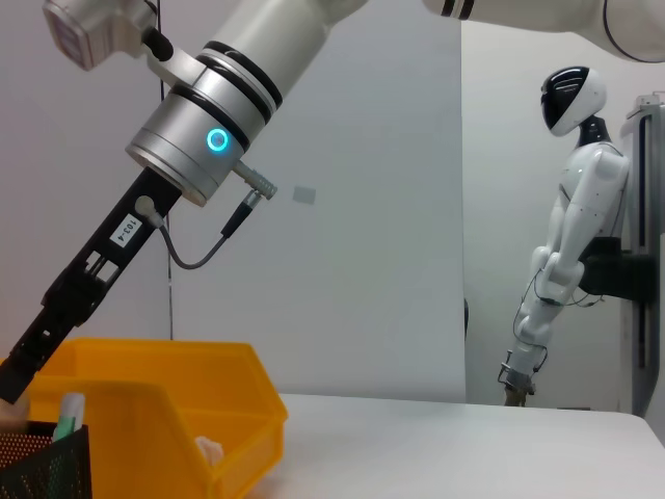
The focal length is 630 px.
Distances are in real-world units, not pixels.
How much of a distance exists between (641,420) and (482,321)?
1.84 meters

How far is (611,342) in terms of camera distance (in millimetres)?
2181

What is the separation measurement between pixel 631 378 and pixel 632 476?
151.6cm

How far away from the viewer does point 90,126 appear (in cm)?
82.6

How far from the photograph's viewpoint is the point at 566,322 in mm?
2231

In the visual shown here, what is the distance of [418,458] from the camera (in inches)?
23.94

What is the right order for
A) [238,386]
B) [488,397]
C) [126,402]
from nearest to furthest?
[126,402] < [238,386] < [488,397]

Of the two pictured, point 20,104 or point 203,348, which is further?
point 20,104

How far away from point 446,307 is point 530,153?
1.81 metres

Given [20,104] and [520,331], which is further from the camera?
[520,331]

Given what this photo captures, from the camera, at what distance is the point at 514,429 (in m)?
0.68

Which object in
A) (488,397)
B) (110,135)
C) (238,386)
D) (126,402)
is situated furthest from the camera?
(488,397)

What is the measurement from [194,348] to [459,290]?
36.8cm

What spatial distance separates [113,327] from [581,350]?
6.103 ft

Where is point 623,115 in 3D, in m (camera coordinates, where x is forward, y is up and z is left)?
(2.359, 0.503, -1.100)

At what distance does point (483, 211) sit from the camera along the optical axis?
247.8 centimetres

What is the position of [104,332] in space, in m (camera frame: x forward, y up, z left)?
(0.766, -0.096, 0.266)

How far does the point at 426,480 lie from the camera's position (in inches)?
21.95

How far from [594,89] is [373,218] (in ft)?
4.56

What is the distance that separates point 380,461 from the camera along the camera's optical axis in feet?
1.99

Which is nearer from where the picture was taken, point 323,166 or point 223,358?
point 223,358

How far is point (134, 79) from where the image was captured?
32.41 inches

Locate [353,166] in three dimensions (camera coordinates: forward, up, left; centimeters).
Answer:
(82.3, 11.1, -3.7)
